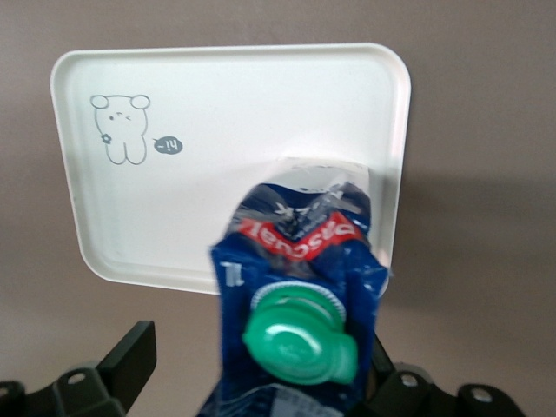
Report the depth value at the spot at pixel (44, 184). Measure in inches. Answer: 14
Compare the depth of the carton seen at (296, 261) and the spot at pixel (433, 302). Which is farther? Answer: spot at pixel (433, 302)
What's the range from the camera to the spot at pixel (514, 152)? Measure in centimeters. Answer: 25
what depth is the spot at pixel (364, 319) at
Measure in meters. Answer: 0.11
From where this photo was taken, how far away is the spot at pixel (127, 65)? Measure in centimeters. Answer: 29
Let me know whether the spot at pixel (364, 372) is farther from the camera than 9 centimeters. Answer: Yes
